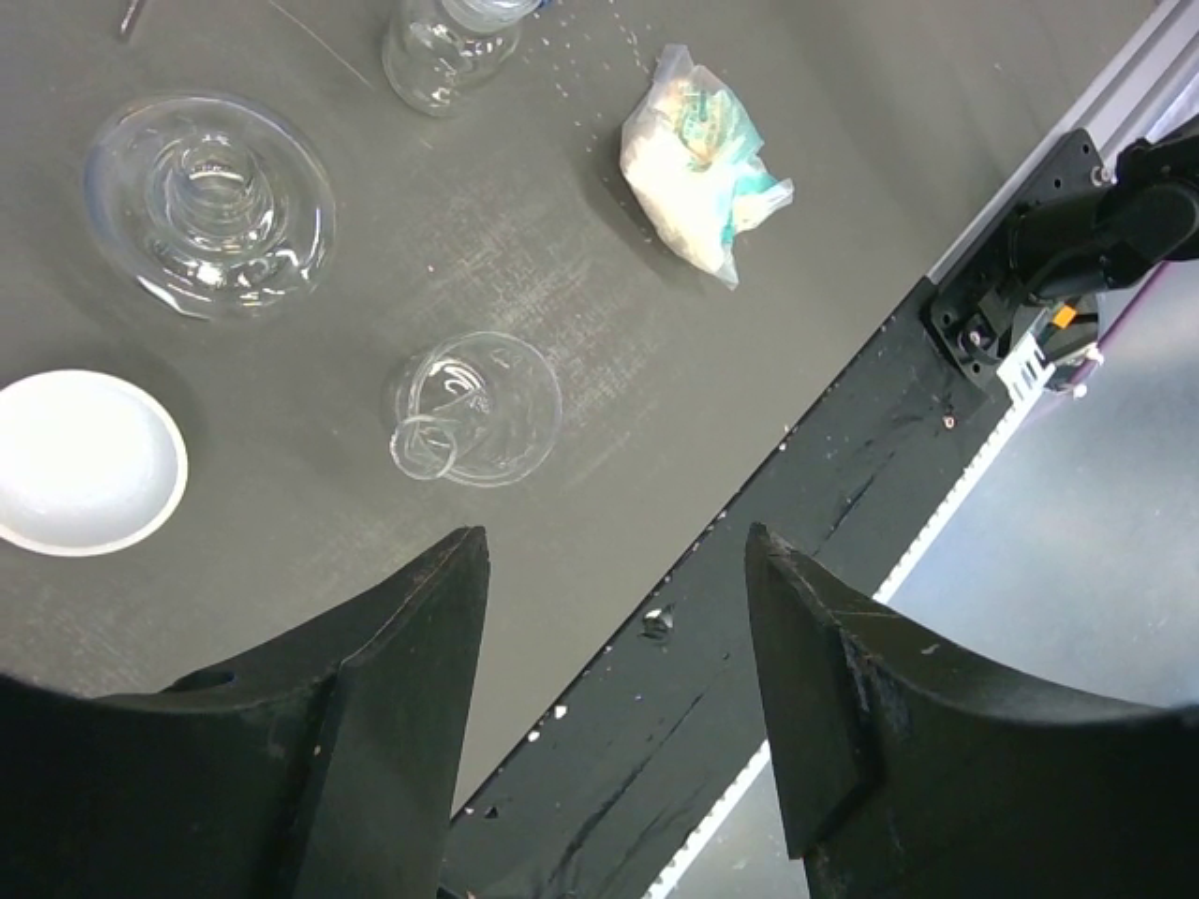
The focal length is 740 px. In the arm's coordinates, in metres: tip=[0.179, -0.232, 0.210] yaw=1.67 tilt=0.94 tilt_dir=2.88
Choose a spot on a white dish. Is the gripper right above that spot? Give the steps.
White dish: pixel (94, 454)
Where the gripper would land: (427, 487)
Gap right in the image ≈ -0.122 m
Gap up in the image ≈ 0.017 m
Image right, in the arm's axes = (cos(yaw), sin(yaw)) = (cos(1.67), sin(1.67)) = (-0.099, 0.995)
Image up, in the arm's axes = (-sin(yaw), cos(yaw)) = (-0.995, -0.099)
Move = gap right × image right + gap up × image up = -0.122 × (-0.099, 0.995) + 0.017 × (-0.995, -0.099) = (-0.005, -0.123) m
New position = tip + move = (0.179, -0.232) + (-0.005, -0.123) = (0.174, -0.355) m
Length of the move = √((-0.005)² + (-0.123)²) = 0.123 m
Lined up (within 0.02 m)? 0.123 ≥ 0.02, so no
